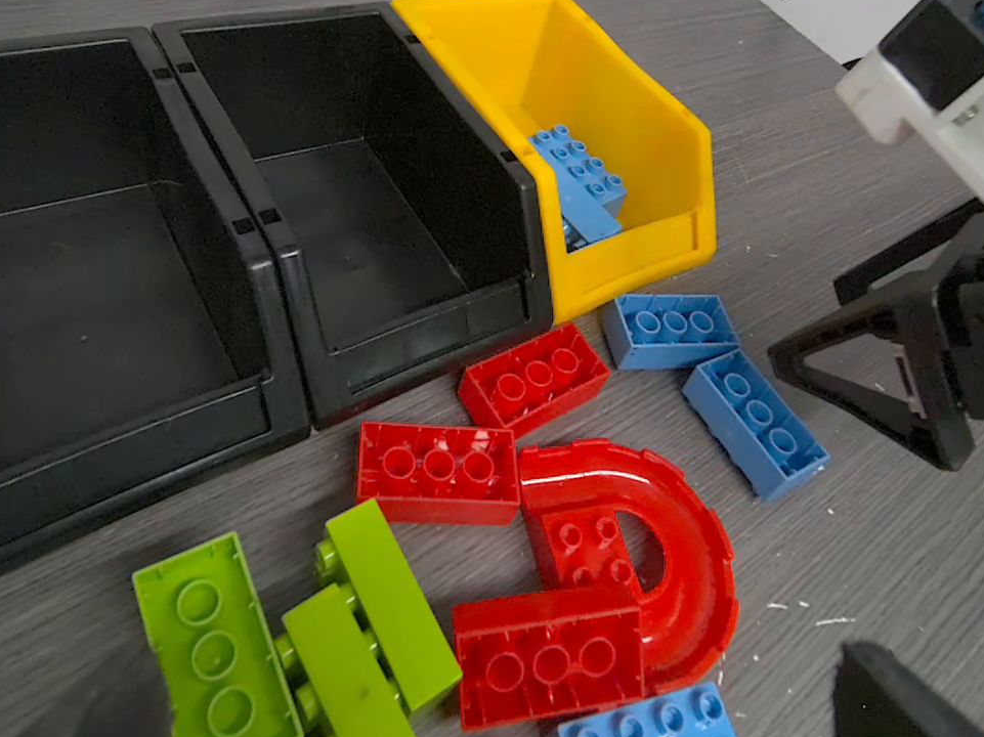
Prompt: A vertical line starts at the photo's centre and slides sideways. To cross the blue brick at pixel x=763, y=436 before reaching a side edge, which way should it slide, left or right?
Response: right

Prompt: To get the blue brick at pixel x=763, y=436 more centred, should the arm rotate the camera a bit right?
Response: yes

